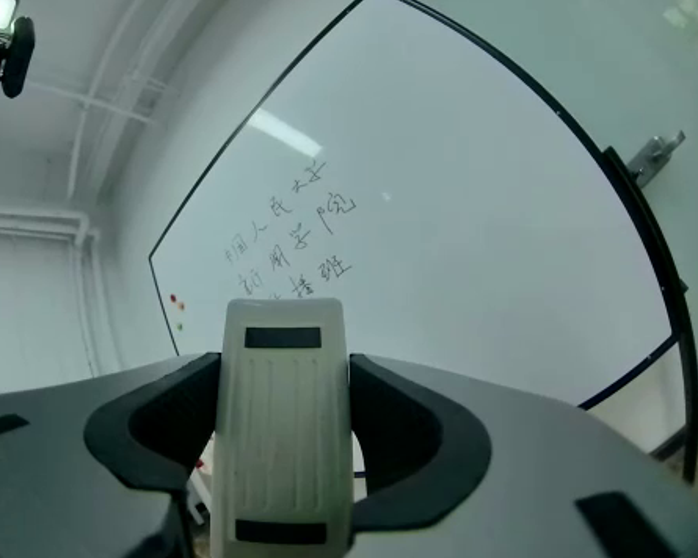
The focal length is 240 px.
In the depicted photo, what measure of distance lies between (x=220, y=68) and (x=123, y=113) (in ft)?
2.541

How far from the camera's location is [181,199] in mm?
1212

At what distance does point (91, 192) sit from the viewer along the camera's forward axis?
144.6 cm

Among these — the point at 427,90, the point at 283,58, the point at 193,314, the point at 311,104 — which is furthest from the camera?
the point at 283,58

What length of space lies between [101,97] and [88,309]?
1.902 meters

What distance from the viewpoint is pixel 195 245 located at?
2.034 ft

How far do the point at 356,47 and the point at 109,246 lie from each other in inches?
110.17

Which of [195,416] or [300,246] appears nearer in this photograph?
[195,416]

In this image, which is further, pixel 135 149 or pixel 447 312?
pixel 135 149

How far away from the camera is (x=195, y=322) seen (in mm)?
657

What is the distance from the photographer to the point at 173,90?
3.556ft

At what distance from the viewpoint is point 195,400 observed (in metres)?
0.070

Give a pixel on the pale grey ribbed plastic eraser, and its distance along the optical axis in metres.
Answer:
[281, 455], 0.076 metres

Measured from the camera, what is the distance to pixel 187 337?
689 millimetres

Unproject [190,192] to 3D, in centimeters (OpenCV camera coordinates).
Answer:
(-49.7, -27.0, 60.6)

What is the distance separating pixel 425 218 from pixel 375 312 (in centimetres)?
17.9

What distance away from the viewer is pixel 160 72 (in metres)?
1.113

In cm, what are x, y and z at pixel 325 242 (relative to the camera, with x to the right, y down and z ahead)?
(-4.4, -7.0, 45.0)
